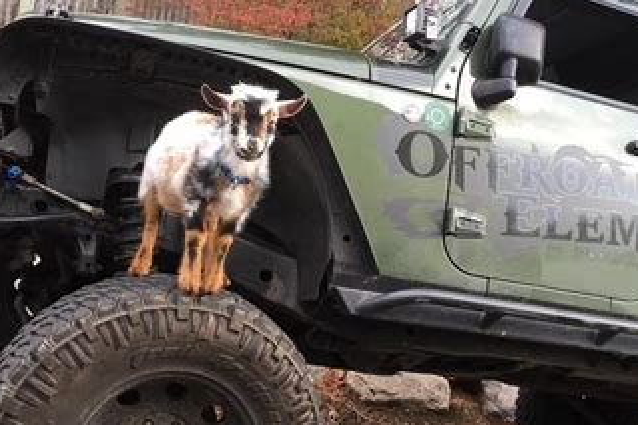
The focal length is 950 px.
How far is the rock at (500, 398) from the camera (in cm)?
658.6
